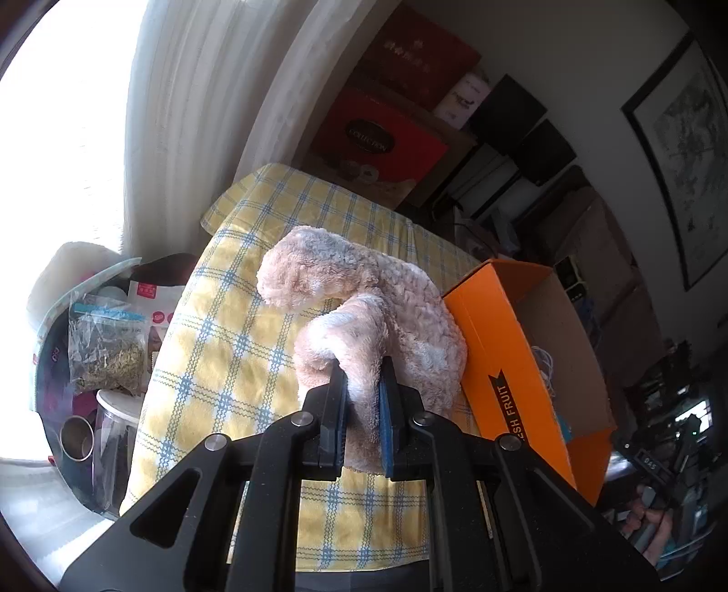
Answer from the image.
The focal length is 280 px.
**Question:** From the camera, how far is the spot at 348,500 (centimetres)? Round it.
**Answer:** 16cm

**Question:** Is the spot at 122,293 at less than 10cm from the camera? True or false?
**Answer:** false

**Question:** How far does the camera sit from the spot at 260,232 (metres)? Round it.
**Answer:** 0.25m

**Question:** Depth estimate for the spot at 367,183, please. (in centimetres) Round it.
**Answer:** 66cm

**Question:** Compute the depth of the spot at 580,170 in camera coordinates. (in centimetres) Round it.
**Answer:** 85cm

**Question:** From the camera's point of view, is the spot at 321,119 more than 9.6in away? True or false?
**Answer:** true

